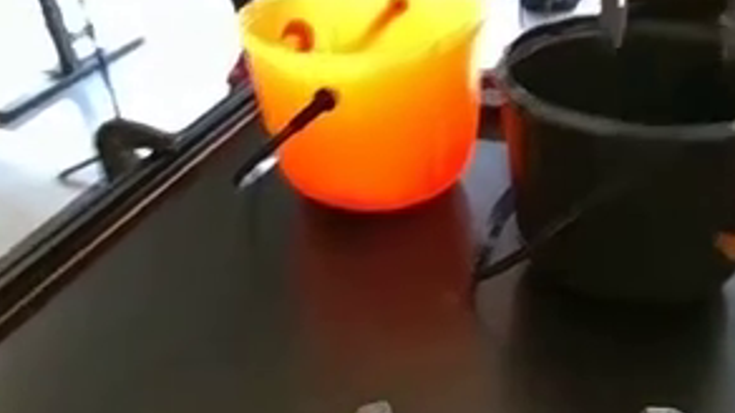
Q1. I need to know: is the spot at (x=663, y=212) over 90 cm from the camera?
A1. no

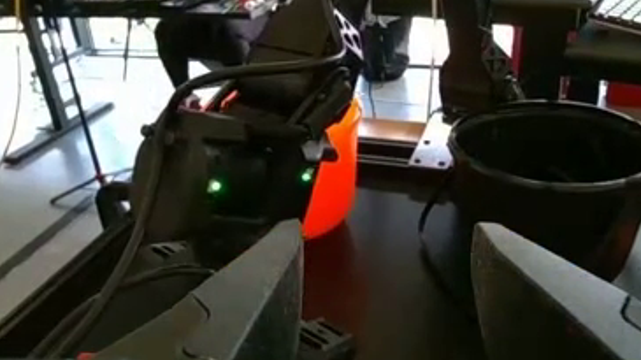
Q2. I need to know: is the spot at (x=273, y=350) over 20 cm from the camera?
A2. no

